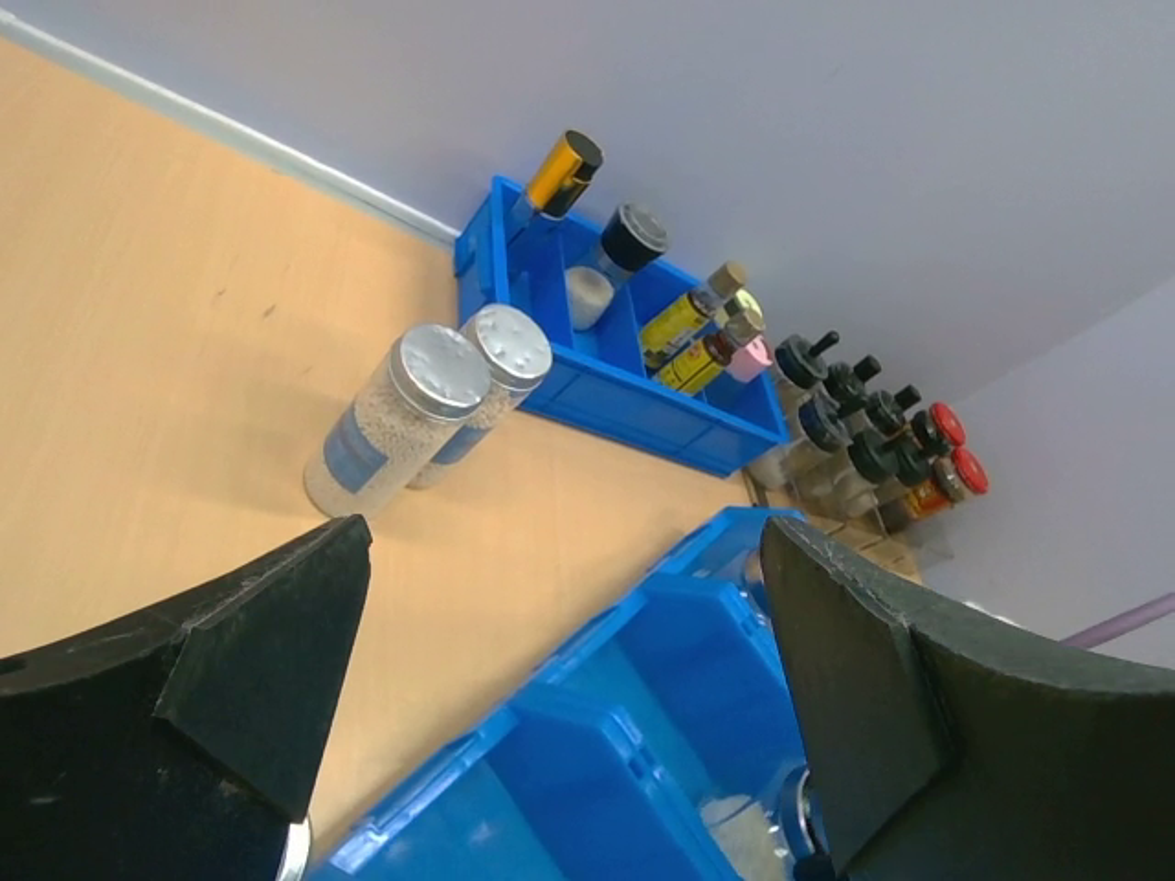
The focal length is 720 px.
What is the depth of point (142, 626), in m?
0.089
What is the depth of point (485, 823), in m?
0.435
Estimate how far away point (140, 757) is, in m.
0.077
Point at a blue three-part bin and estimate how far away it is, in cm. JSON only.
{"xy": [658, 714], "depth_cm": 55.9}
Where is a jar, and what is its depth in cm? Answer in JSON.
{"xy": [430, 384], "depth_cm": 38.7}
